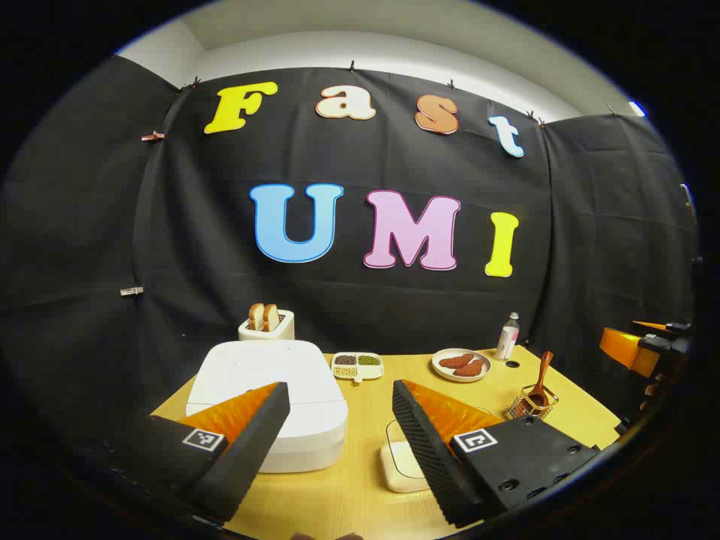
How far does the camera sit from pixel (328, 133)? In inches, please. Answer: Approximately 28.6 inches
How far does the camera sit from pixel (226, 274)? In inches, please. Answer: Approximately 29.7 inches
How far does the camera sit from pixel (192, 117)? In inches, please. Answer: Approximately 25.3 inches
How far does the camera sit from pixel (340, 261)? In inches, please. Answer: Approximately 31.4 inches
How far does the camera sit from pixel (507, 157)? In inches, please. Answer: Approximately 30.3 inches
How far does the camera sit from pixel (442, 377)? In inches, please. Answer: Approximately 24.4 inches
